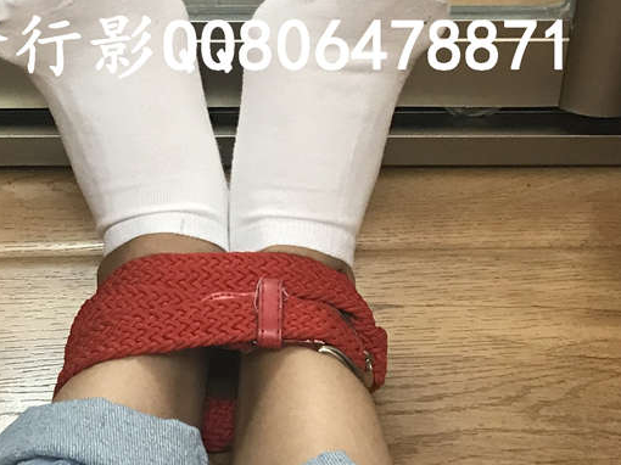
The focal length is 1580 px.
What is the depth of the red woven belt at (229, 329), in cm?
69.0
